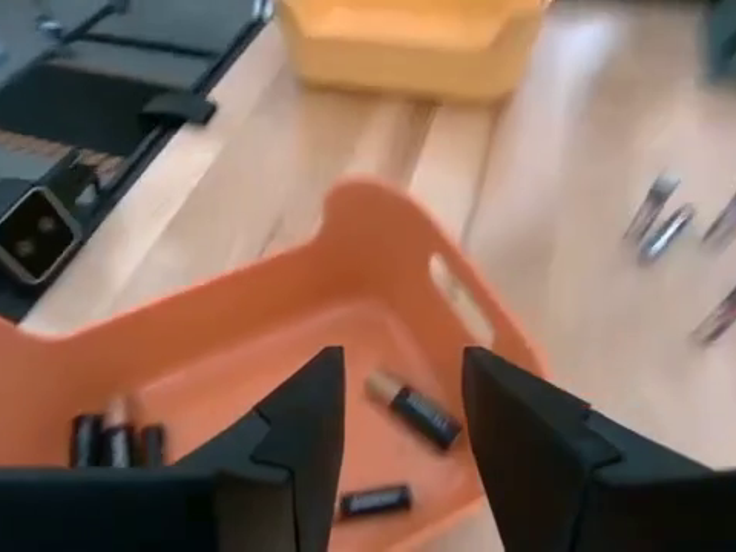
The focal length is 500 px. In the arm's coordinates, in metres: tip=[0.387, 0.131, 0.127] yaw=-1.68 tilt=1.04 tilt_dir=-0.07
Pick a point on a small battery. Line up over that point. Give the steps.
Small battery: at (385, 499)
Going straight down, the gripper lands at: (408, 515)
Offset right in the image ≈ -0.009 m
Offset up in the image ≈ 0.005 m
Image right, in the arm's axes = (cos(yaw), sin(yaw)) = (cos(-1.68), sin(-1.68)) = (-0.109, -0.994)
Image up, in the arm's axes = (-sin(yaw), cos(yaw)) = (0.994, -0.109)
Move = offset right × image right + offset up × image up = -0.009 × (-0.109, -0.994) + 0.005 × (0.994, -0.109) = (0.006, 0.008) m
Goal = tip + move = (0.387, 0.131) + (0.006, 0.008) = (0.393, 0.139) m
Length of the move = √(0.006² + 0.008²) = 0.010 m
Already lined up (within 0.02 m)? 0.010 < 0.02, so yes
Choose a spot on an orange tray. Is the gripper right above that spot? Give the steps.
Orange tray: at (201, 350)
Going straight down, the gripper lands at: (408, 515)
Offset right in the image ≈ -0.099 m
Offset up in the image ≈ 0.076 m
Image right, in the arm's axes = (cos(yaw), sin(yaw)) = (cos(-1.68), sin(-1.68)) = (-0.109, -0.994)
Image up, in the arm's axes = (-sin(yaw), cos(yaw)) = (0.994, -0.109)
Move = offset right × image right + offset up × image up = -0.099 × (-0.109, -0.994) + 0.076 × (0.994, -0.109) = (0.086, 0.090) m
Goal = tip + move = (0.387, 0.131) + (0.086, 0.090) = (0.473, 0.221) m
Length of the move = √(0.086² + 0.090²) = 0.124 m
Lined up (within 0.02 m)? 0.124 ≥ 0.02, so no
